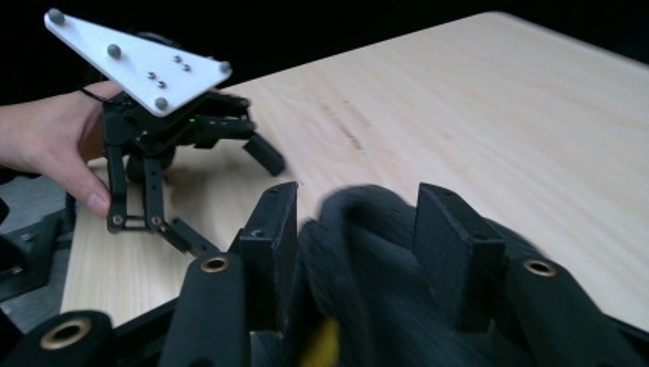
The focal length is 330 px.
Checking: how far is the point at [446, 231] from the grey plate at [138, 64]?
About 197 mm apart.

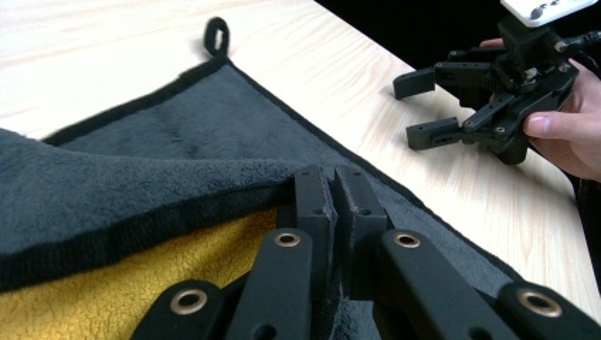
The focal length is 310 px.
Checking: how far is the yellow underside at [107, 282] from the point at [43, 24]?
About 198 mm apart.

